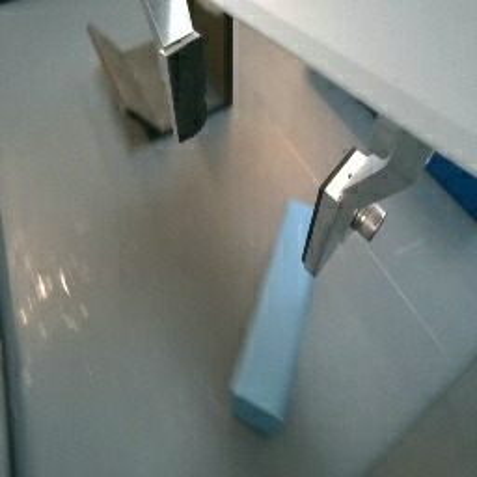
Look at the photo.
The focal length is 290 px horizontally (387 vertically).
Let me know whether the block near [261, 381] exceeds 1.2 centimetres in width.
[1] Yes
[2] No
1
What distance separates the block near [261, 381] from the camera?
[1] 10 centimetres
[2] 20 centimetres
[3] 14 centimetres
3
